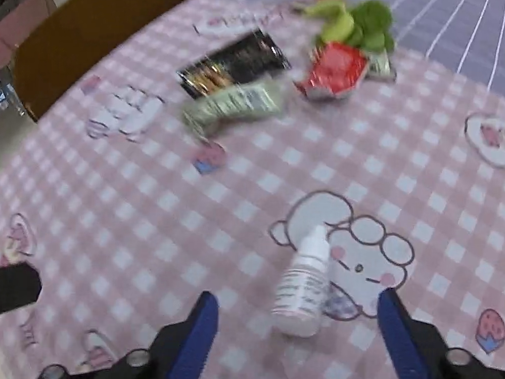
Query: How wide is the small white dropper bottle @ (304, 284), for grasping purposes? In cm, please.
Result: 2.3 cm
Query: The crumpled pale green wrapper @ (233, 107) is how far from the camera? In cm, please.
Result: 20.6 cm
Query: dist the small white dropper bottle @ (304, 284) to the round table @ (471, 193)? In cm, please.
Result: 12.1 cm
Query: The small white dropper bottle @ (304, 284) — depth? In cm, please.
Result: 14.3 cm
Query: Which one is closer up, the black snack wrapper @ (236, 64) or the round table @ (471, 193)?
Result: The round table
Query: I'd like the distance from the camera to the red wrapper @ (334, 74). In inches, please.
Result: 8.2 in
